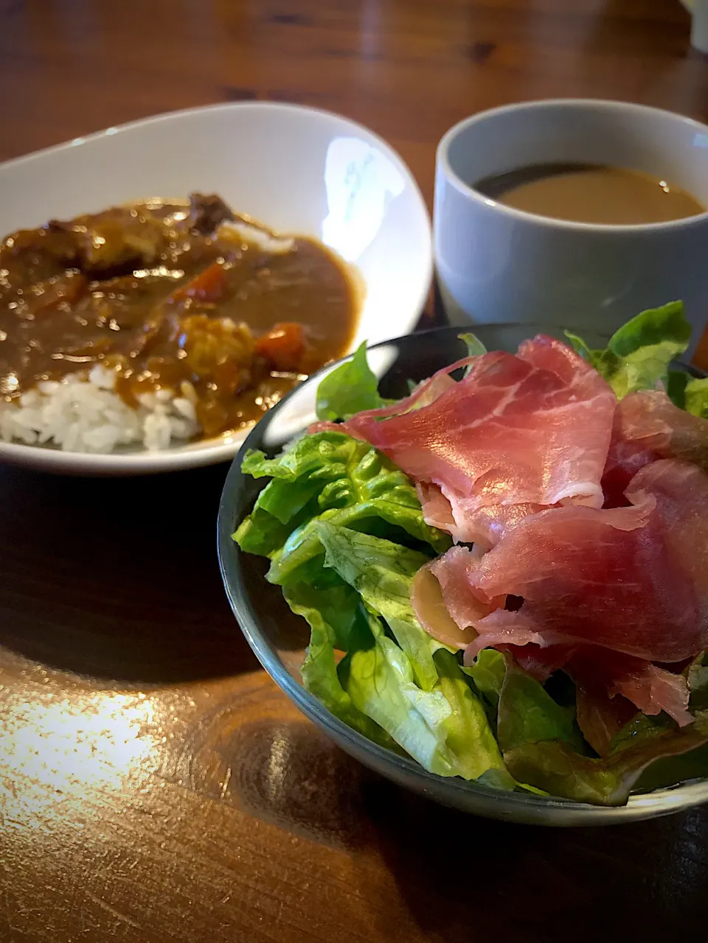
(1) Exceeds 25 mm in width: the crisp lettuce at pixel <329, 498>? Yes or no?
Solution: yes
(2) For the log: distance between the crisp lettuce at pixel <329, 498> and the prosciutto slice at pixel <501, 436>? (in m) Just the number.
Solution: 0.05
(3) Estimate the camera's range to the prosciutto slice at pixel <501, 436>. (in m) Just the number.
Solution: 0.32
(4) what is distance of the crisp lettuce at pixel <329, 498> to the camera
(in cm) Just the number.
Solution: 33
